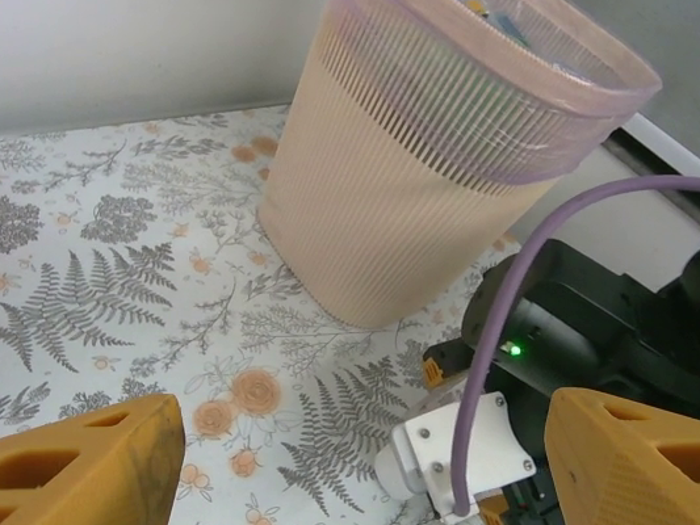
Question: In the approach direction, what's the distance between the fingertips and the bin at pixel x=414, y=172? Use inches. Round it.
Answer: 11 in more.

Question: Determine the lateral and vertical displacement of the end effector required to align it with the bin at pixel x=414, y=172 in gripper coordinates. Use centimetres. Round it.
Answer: It's 4 cm to the right and 5 cm down.

